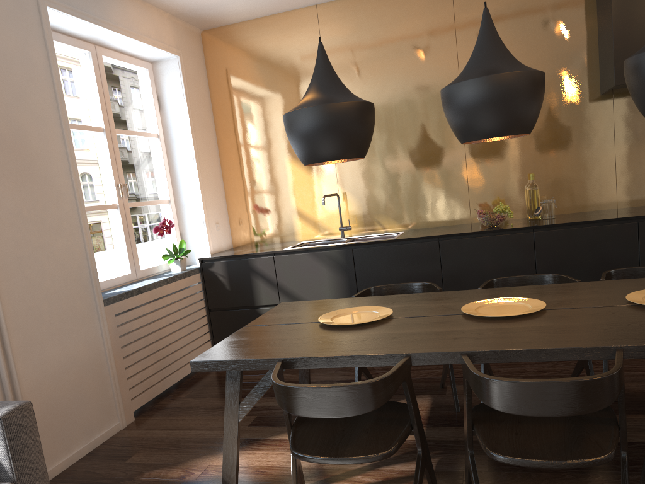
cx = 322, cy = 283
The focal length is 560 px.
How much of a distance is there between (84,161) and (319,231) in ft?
150

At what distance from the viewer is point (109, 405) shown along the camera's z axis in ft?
11.1

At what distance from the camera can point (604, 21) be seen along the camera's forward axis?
12.5 ft

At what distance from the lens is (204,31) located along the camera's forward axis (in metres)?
4.83

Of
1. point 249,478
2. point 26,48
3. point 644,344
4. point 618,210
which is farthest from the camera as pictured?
point 618,210

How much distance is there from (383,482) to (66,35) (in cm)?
334

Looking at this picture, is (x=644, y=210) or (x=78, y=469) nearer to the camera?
(x=78, y=469)

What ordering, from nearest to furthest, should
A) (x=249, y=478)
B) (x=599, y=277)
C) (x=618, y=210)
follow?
(x=249, y=478) → (x=599, y=277) → (x=618, y=210)

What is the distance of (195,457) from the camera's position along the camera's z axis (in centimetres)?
293

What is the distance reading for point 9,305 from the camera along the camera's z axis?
2.73 m

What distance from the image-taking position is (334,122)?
2.30m

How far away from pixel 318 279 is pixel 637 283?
2.21m

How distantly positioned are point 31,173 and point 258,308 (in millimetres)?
1988

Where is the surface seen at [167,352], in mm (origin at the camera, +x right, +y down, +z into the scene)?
(-1108, 492, 3992)

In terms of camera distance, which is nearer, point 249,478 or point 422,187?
point 249,478

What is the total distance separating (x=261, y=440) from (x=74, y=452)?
1.04 meters

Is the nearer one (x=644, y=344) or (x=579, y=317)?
(x=644, y=344)

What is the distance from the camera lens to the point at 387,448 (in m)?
1.93

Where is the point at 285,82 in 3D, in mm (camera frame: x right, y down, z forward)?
(-313, -1710, 4725)

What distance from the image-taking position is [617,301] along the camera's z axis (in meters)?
2.35

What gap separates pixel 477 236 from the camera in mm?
3875

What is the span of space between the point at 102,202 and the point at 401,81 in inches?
1813

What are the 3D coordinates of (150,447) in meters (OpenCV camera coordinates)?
(-0.97, 0.92, 3.14)
